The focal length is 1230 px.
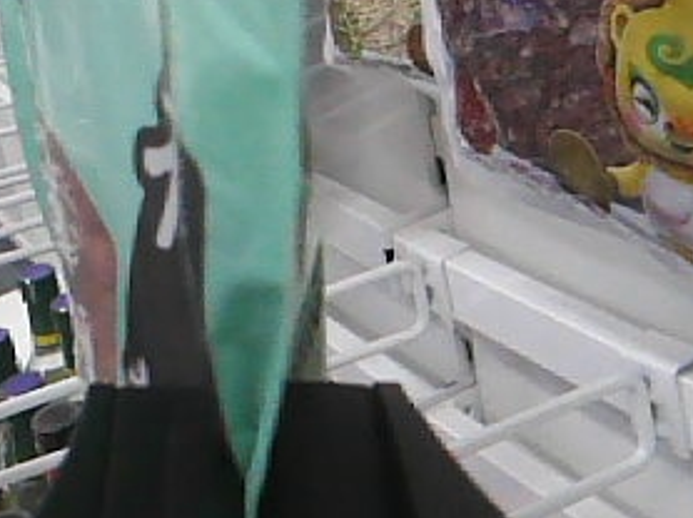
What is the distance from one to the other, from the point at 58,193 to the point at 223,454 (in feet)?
0.23

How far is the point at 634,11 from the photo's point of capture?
0.27m

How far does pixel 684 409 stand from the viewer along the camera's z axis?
1.456 ft

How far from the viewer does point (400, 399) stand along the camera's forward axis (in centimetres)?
10.9

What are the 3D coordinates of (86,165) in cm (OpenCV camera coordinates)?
(-3.0, -1.1, 14.0)

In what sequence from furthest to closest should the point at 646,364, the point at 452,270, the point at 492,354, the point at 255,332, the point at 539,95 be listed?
the point at 492,354, the point at 452,270, the point at 646,364, the point at 539,95, the point at 255,332

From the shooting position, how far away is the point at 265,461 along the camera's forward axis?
3.90 inches

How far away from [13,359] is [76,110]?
756 mm

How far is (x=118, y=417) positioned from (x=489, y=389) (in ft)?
1.65

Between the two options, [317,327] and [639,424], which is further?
[639,424]

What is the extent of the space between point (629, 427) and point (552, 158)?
21.4 cm

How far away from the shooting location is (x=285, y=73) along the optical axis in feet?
0.27

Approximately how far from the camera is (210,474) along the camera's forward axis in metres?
0.10

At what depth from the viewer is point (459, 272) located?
0.53 meters

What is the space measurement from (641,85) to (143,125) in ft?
0.61

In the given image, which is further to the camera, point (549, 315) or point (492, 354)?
point (492, 354)

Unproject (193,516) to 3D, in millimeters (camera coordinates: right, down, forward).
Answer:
(-11, 19, 93)

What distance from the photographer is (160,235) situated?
11.6 cm

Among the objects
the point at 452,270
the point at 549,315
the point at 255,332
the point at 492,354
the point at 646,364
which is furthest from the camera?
the point at 492,354

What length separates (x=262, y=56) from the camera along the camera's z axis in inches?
3.32

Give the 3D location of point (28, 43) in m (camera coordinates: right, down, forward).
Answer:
(-0.042, -0.029, 0.159)
